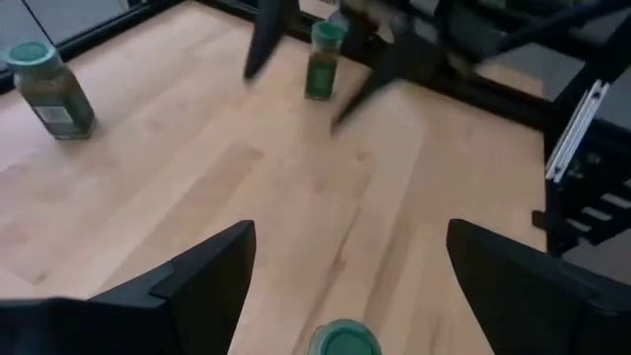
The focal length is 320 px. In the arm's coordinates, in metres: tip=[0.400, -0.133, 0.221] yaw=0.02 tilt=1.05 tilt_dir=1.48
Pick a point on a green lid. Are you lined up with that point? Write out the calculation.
Green lid: pixel (32, 54)
Spot straight below the gripper: below the picture
Gap right in the picture ≈ -0.285 m
Gap up in the picture ≈ 0.250 m
Picture right, in the arm's axes = (cos(yaw), sin(yaw)) = (cos(0.02), sin(0.02)) = (1.000, 0.020)
Picture up, in the arm's axes = (-sin(yaw), cos(yaw)) = (-0.020, 1.000)
Move = gap right · picture right + gap up · picture up = -0.285 · (1.000, 0.020) + 0.250 · (-0.020, 1.000) = (-0.290, 0.244) m
Target = tip + move = (0.400, -0.133) + (-0.290, 0.244) = (0.110, 0.111) m
Length of the move = √((-0.290)² + 0.244²) = 0.379 m
Lined up (within 0.02 m)? 0.379 ≥ 0.02, so no
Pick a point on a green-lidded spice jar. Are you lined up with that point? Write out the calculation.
Green-lidded spice jar: pixel (327, 33)
Spot straight below the gripper: below the picture
Gap right in the picture ≈ 0.024 m
Gap up in the picture ≈ 0.383 m
Picture right, in the arm's axes = (cos(yaw), sin(yaw)) = (cos(0.02), sin(0.02)) = (1.000, 0.020)
Picture up, in the arm's axes = (-sin(yaw), cos(yaw)) = (-0.020, 1.000)
Move = gap right · picture right + gap up · picture up = 0.024 · (1.000, 0.020) + 0.383 · (-0.020, 1.000) = (0.016, 0.383) m
Target = tip + move = (0.400, -0.133) + (0.016, 0.383) = (0.416, 0.250) m
Length of the move = √(0.016² + 0.383²) = 0.383 m
Lined up (within 0.02 m)? 0.383 ≥ 0.02, so no
